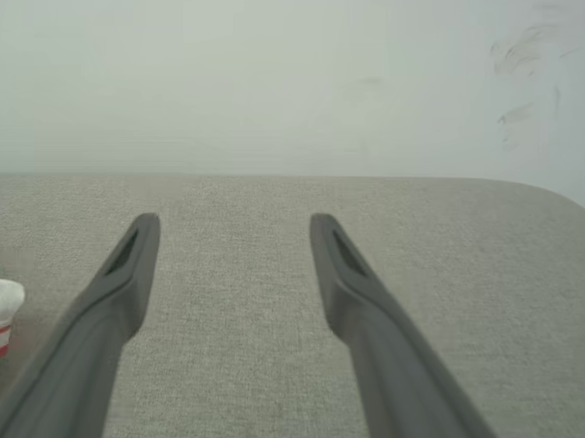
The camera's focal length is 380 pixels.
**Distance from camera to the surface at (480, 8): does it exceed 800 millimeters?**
No.

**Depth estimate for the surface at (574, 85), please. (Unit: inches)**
Roughly 22.3 inches from the viewpoint.

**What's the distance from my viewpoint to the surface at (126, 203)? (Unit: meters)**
0.364 meters, roughly.

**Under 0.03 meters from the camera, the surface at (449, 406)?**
No.

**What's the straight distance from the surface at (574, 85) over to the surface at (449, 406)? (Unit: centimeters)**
Close to 65.6 centimeters.

